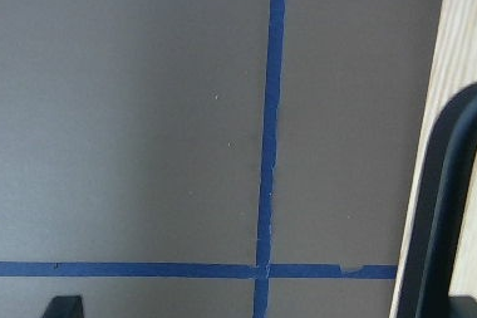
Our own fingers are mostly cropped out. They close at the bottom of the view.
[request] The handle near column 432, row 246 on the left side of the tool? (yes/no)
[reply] No.
